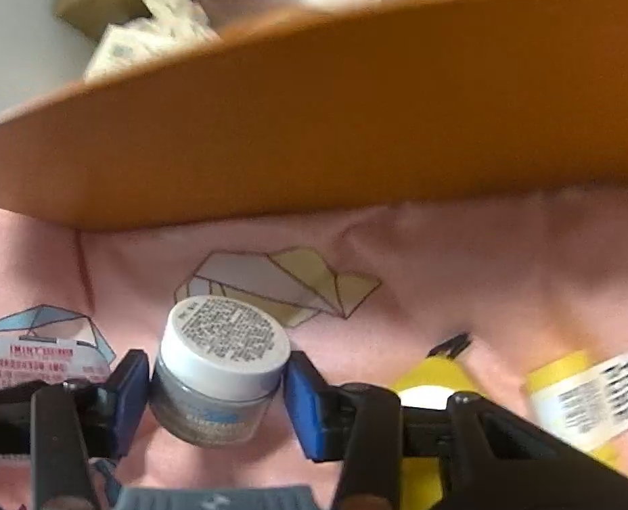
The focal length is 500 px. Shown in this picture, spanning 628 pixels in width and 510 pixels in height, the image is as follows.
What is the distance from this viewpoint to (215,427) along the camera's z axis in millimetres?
127

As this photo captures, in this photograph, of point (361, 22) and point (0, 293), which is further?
point (0, 293)

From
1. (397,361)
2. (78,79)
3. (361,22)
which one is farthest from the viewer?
(78,79)

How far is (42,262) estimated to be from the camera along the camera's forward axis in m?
0.21

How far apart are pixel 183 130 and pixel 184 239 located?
3.84 inches

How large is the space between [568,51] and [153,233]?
184mm

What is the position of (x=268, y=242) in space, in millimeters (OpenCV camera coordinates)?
(-18, -5, 199)

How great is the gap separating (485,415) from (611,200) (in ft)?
0.34

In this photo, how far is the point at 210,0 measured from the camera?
0.21 metres

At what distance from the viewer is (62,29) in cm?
22.2

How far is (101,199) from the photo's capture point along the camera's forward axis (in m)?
0.18

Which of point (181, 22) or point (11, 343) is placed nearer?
point (11, 343)

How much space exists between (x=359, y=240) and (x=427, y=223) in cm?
2.6

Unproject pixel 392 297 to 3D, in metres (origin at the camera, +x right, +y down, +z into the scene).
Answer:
(0.028, 0.015, 0.181)

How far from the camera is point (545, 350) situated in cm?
14.9

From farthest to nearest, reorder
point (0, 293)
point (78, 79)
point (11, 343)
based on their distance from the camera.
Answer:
1. point (78, 79)
2. point (0, 293)
3. point (11, 343)

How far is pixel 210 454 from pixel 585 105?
17.4cm

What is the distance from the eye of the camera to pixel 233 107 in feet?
0.36

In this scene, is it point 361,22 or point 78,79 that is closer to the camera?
point 361,22

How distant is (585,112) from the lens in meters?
0.11

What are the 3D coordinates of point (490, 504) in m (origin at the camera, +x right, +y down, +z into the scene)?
(0.025, 0.032, 0.058)

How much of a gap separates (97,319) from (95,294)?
12 millimetres

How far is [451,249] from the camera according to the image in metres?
0.17
